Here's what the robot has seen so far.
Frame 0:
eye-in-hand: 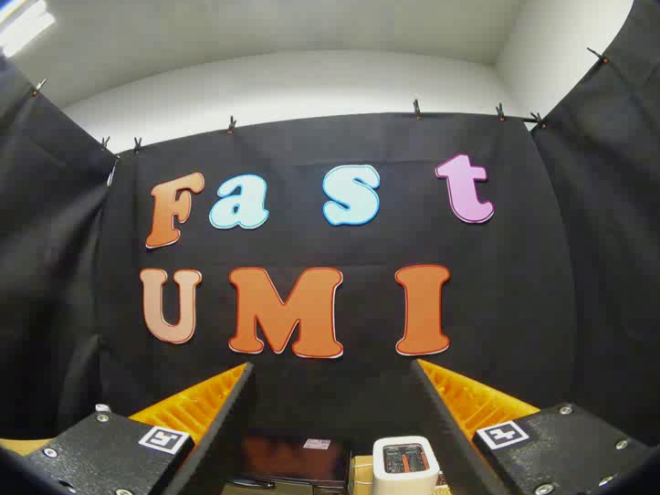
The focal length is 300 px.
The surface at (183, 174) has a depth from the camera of one thousand one hundred fifteen millimetres.
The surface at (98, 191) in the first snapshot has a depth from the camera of one thousand ninety-nine millimetres.
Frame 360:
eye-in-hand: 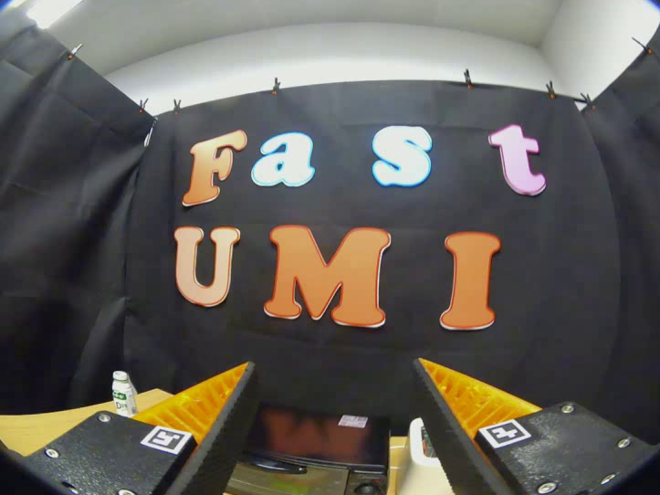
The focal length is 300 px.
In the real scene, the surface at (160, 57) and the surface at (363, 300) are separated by three thousand four hundred twenty-five millimetres, point to point.
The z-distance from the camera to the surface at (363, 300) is seven hundred eighty-eight millimetres.
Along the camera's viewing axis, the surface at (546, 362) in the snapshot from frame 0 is six hundred seventy-six millimetres out.
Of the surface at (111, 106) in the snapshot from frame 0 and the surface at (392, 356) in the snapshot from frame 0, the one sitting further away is the surface at (111, 106) in the snapshot from frame 0.
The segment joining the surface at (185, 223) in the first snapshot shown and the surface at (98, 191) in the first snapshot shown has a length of six hundred twenty-two millimetres.
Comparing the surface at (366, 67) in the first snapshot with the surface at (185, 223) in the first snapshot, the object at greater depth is the surface at (366, 67) in the first snapshot.
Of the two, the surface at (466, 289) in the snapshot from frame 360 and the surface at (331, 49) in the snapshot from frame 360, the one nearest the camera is the surface at (466, 289) in the snapshot from frame 360.
